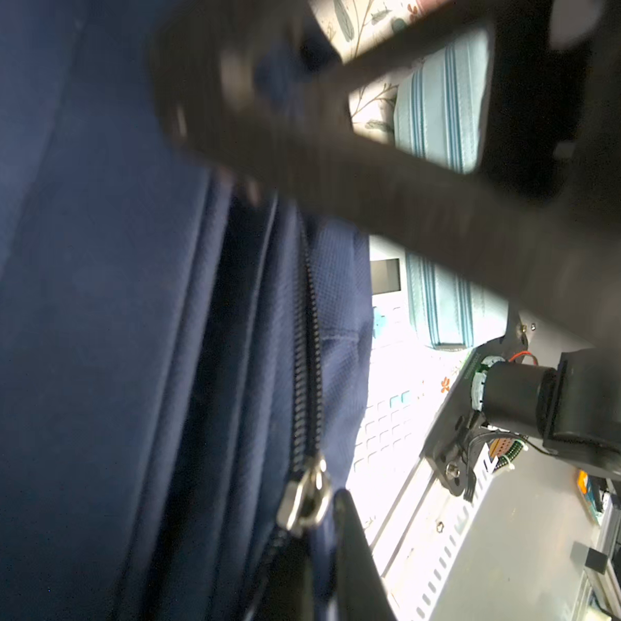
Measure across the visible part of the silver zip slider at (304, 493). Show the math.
Actual size ≈ 1.0 cm
Opposite edges: (287, 485), (330, 506)
Size in pixels = sqrt((330 - 287)^2 + (506 - 485)^2) = 48 px
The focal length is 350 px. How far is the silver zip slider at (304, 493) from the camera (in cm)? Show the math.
Distance = focal length * actual size / size in pixels = 350 * 1.0 / 48 = 7.3 cm
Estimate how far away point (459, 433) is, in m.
0.329
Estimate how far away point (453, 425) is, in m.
0.330
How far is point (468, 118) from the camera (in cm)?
24.0
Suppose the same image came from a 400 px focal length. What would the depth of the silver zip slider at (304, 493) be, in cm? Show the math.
Distance = focal length * actual size / size in pixels = 400 * 1.0 / 48 = 8.3 cm
